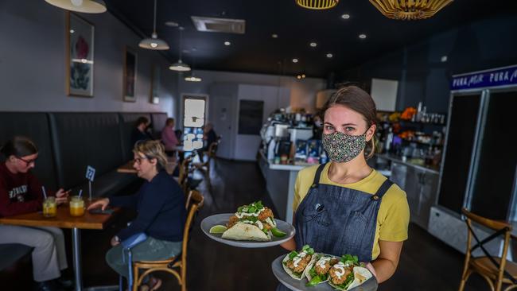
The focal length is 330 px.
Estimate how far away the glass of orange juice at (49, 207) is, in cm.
240.6
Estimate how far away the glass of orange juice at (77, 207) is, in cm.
244.9
